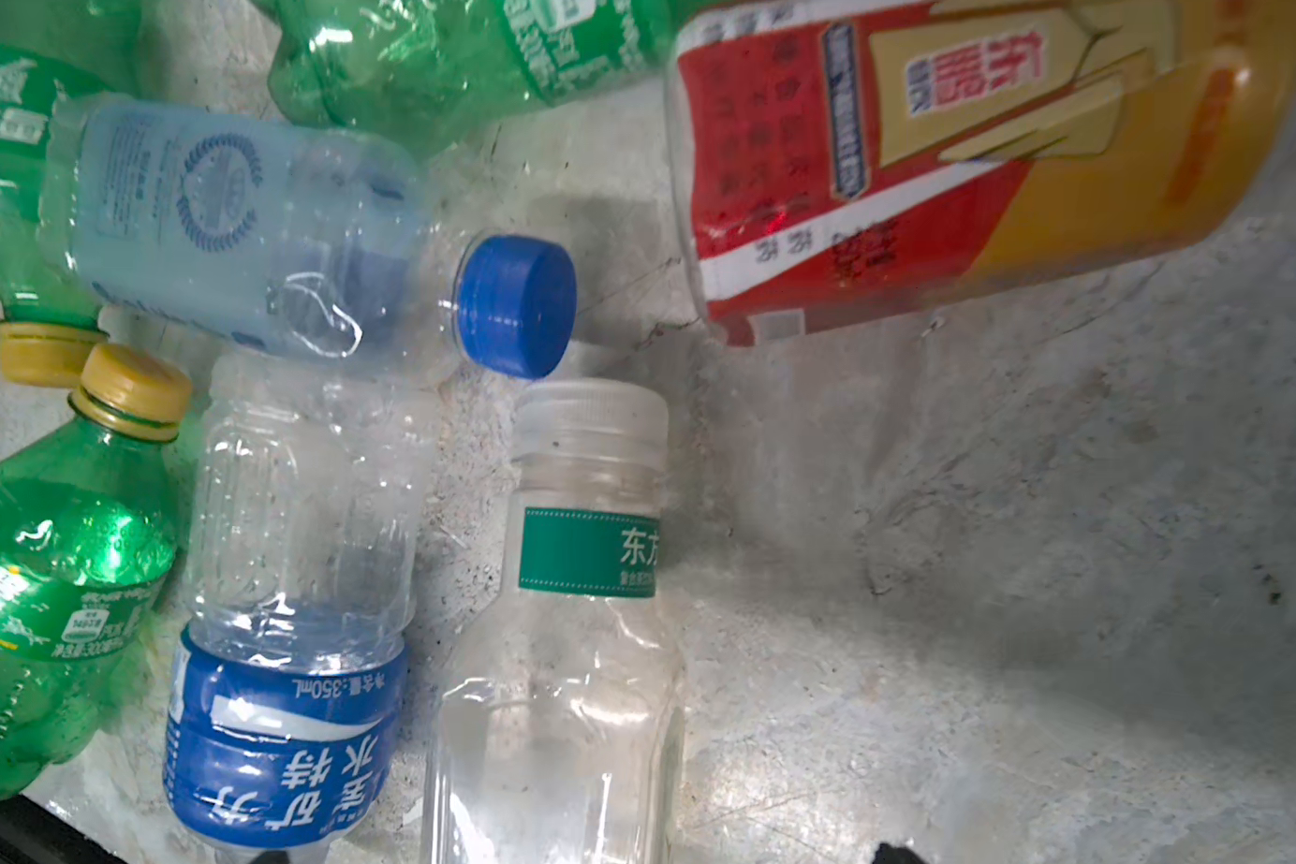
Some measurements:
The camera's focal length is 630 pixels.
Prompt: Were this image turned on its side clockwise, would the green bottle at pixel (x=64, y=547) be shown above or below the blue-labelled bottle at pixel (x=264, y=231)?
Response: Above.

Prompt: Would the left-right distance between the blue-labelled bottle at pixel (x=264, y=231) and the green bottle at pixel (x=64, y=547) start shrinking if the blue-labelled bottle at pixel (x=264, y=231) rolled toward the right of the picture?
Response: No.

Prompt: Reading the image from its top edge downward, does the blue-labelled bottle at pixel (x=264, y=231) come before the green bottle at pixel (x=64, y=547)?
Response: Yes.

